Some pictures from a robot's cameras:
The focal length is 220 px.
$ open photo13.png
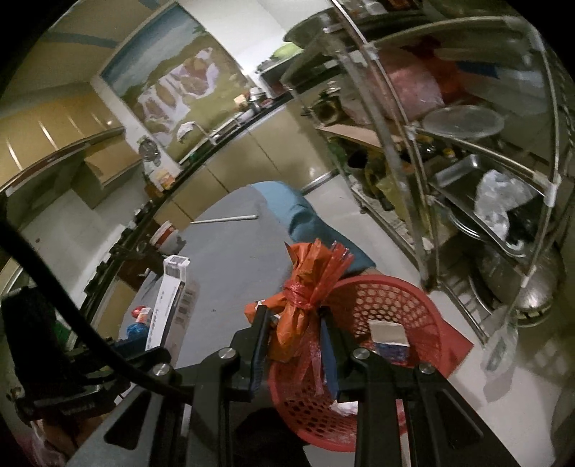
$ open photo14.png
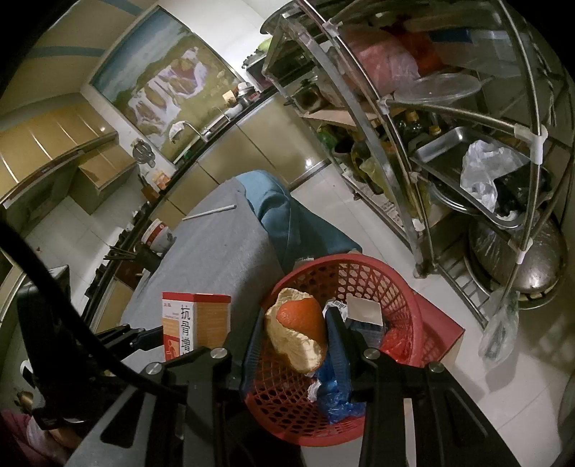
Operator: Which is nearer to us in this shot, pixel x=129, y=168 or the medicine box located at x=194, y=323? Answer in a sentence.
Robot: When pixel x=129, y=168 and the medicine box located at x=194, y=323 are compared by distance to the camera, the closer is the medicine box located at x=194, y=323.
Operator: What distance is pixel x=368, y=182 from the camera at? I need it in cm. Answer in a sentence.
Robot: The range from the camera to pixel x=368, y=182 is 80.6 centimetres.
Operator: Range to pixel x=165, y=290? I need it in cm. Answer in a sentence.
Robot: In this image, the depth of pixel x=165, y=290 is roughly 51.0 centimetres.
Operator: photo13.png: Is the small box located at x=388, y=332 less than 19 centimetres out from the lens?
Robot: no
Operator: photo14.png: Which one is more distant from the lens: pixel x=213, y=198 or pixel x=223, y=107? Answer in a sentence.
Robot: Looking at pixel x=213, y=198 and pixel x=223, y=107, the one further back is pixel x=223, y=107.
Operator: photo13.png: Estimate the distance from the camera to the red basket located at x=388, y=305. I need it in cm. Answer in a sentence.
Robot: The depth of the red basket located at x=388, y=305 is 30.9 centimetres.
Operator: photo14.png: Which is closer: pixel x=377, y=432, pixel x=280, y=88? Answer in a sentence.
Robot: Between pixel x=377, y=432 and pixel x=280, y=88, the one that comes first in depth is pixel x=377, y=432.
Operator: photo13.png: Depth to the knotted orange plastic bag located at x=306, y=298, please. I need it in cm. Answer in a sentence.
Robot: The knotted orange plastic bag located at x=306, y=298 is at a depth of 11.7 centimetres.
